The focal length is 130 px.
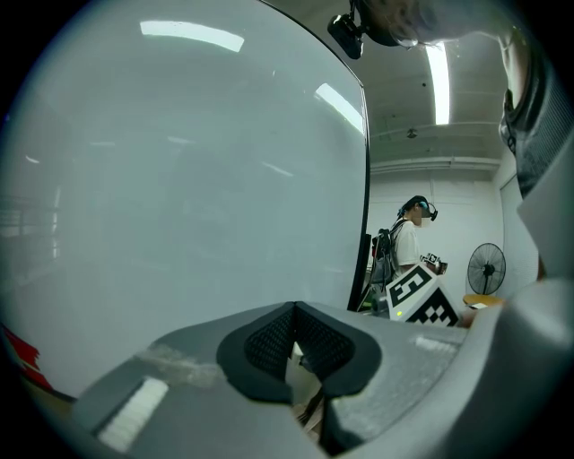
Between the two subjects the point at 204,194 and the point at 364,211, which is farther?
the point at 364,211

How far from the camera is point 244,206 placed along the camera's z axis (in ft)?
0.449

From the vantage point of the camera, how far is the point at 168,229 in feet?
0.311

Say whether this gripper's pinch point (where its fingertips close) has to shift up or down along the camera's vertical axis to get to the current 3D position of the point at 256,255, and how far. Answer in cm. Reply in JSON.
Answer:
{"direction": "up", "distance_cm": 2.5}

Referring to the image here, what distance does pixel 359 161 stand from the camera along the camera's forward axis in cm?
27.8

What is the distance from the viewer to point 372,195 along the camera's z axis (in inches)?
115.24

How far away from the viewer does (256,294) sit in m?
0.152

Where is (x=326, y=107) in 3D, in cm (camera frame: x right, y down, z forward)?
(7.4, -23.9, 20.3)

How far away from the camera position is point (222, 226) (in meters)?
0.125

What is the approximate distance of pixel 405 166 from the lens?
2.301 metres

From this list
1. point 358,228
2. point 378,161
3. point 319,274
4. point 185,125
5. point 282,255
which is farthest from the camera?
point 378,161

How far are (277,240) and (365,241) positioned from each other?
0.841 feet

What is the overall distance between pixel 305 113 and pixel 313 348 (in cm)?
28.4

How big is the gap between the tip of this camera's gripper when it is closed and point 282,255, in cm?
6.7

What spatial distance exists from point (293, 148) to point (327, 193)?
91 millimetres

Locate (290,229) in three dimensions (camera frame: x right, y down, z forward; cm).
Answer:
(0.3, -0.2, 17.5)

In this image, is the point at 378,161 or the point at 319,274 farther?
the point at 378,161

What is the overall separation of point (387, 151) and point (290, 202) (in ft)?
11.941

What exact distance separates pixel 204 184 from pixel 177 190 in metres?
0.025

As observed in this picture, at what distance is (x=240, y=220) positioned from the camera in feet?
0.445

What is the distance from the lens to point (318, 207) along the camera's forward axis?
0.205 meters

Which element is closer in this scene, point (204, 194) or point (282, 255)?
point (204, 194)

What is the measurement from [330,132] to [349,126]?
0.309 feet

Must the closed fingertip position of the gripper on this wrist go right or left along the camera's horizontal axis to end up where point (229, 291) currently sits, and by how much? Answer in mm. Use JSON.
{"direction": "left", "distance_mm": 71}

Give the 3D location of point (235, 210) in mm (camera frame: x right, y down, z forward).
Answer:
(-53, -20, 131)

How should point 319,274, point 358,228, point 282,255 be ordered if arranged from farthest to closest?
point 358,228
point 319,274
point 282,255

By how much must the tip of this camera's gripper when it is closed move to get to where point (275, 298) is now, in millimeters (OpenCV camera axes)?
(-24, 38, 60)
